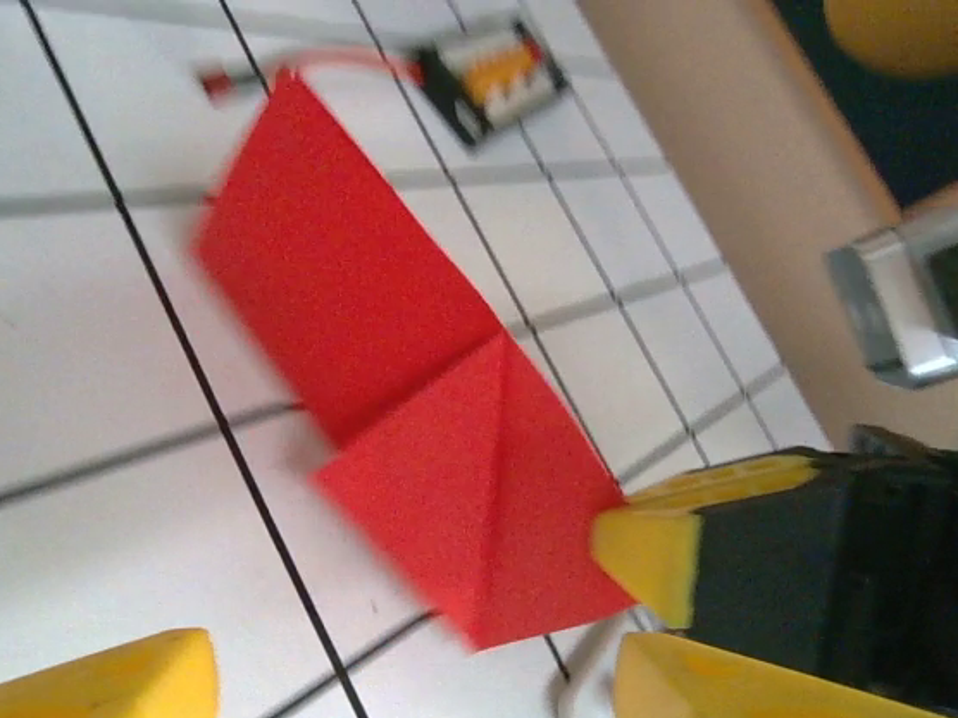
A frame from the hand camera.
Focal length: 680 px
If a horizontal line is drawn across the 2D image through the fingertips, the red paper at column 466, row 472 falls above it.
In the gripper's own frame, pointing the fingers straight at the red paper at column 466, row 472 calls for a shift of 1.9 centimeters to the right and 4.7 centimeters down.
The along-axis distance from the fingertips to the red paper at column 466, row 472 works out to 13.0 centimeters.
